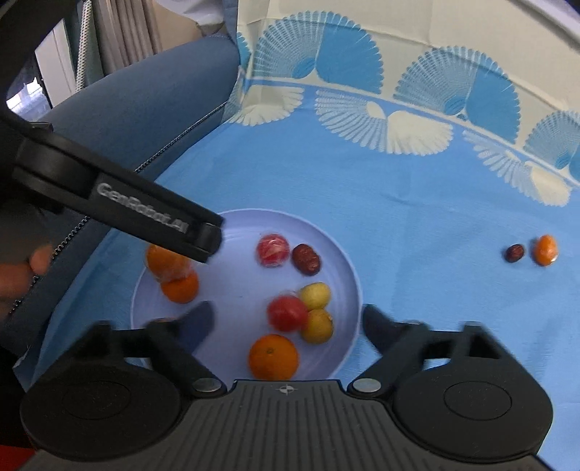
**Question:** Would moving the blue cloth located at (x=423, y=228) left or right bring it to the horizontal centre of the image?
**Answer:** left

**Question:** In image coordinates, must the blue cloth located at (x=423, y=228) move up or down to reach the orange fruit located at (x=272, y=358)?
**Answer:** down

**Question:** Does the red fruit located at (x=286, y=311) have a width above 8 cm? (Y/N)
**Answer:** N

